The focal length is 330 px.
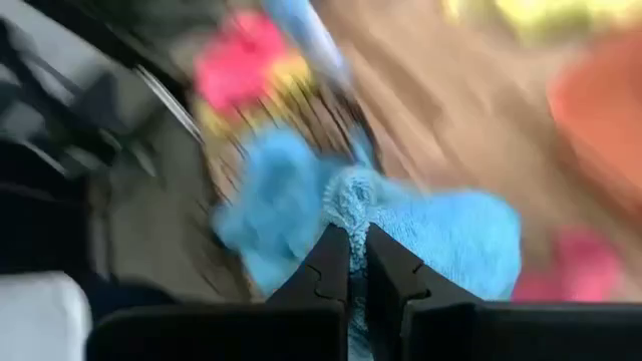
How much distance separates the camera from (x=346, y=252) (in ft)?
0.270

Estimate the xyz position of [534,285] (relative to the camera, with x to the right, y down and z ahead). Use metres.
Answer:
(0.228, 0.114, 0.356)

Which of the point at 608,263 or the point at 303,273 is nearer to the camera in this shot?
the point at 303,273

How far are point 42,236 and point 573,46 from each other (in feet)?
7.009

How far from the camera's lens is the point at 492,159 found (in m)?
0.424

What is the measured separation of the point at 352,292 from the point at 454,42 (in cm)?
52.7

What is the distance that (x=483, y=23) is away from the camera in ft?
1.649

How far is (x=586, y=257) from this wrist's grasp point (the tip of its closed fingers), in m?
0.360

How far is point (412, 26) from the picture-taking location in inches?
22.30

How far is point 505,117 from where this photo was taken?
436mm

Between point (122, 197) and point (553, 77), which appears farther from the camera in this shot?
point (122, 197)

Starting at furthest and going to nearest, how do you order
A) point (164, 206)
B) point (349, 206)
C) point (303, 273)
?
1. point (164, 206)
2. point (349, 206)
3. point (303, 273)

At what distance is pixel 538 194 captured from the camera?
386 millimetres

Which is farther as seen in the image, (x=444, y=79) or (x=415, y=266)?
(x=444, y=79)

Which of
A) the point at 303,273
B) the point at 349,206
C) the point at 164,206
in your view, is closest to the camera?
the point at 303,273

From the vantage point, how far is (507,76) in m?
0.455

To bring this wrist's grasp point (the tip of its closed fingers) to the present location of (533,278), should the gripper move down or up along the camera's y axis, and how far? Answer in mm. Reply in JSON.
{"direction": "down", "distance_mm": 88}

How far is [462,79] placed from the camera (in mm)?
486

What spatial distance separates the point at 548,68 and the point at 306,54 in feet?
1.102

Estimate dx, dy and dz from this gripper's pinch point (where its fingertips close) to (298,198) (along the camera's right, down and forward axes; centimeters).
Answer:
(-4.6, 0.2, 30.2)

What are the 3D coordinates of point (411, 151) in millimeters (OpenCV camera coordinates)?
(126, -44, 483)

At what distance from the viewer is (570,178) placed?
1.232 feet

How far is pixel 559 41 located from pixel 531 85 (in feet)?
0.239

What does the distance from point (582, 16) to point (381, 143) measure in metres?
0.313

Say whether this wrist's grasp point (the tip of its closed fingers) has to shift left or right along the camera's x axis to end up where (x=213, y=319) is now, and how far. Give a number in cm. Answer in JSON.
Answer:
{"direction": "left", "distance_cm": 2.3}

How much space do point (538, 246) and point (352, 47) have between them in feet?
1.488

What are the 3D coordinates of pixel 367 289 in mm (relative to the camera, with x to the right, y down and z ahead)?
(11, 29, 88)
